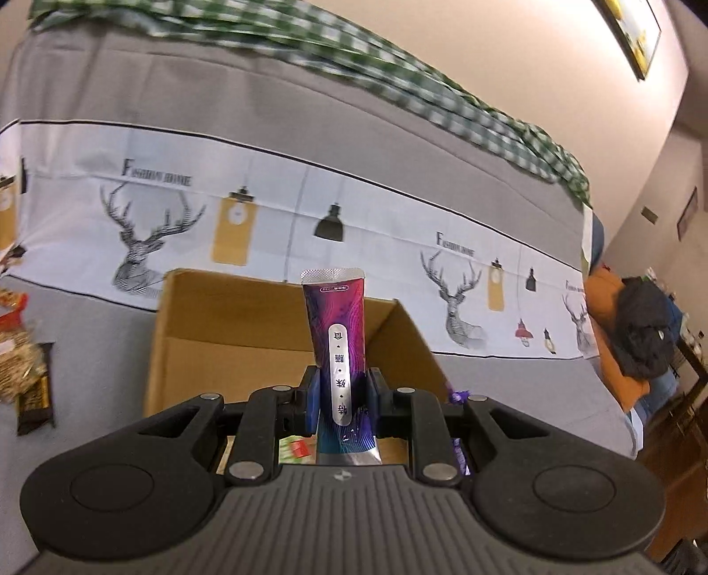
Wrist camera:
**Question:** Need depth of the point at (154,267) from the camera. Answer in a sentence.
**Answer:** From where the picture was taken, the point at (154,267) is about 0.453 m away.

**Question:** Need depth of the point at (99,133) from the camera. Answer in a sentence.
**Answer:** From where the picture was taken, the point at (99,133) is about 0.366 m away.

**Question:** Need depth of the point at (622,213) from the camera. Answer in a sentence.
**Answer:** From where the picture was taken, the point at (622,213) is about 1.365 m away.

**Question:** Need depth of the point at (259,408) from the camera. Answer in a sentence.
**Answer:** From where the picture was taken, the point at (259,408) is about 0.087 m away.

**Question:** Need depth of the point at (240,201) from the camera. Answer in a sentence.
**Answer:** From where the picture was taken, the point at (240,201) is about 0.507 m away.

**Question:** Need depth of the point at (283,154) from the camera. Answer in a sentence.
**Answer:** From where the picture was taken, the point at (283,154) is about 0.509 m away.

